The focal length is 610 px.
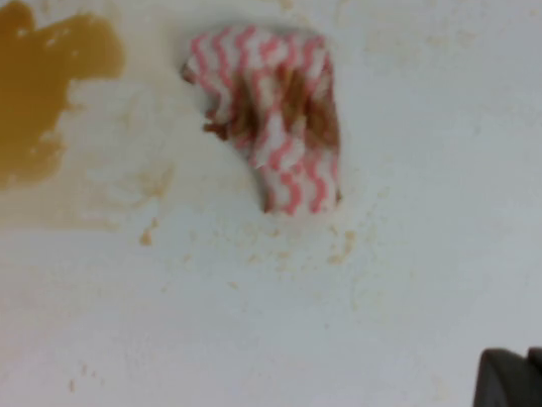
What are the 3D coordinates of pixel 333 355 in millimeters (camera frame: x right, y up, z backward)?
(32, -78, -311)

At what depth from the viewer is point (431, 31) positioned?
35.5cm

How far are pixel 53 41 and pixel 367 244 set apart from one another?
0.217 m

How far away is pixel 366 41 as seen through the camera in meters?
0.356

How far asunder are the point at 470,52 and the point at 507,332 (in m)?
0.157

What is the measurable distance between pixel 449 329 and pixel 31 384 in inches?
8.57

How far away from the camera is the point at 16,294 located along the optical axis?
329 millimetres

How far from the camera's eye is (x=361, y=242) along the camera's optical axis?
0.325 meters

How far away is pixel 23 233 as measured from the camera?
1.104 feet

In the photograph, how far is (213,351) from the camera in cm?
31.5

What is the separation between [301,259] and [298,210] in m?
0.027

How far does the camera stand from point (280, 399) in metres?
0.307

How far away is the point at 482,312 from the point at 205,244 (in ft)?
0.488

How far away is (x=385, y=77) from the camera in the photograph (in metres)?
0.349

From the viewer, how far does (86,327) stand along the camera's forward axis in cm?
32.2

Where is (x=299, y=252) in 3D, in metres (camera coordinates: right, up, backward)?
(0.015, -0.027, -0.325)

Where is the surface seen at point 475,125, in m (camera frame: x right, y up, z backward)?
(0.112, 0.043, -0.338)

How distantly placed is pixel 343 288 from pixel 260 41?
5.52 inches
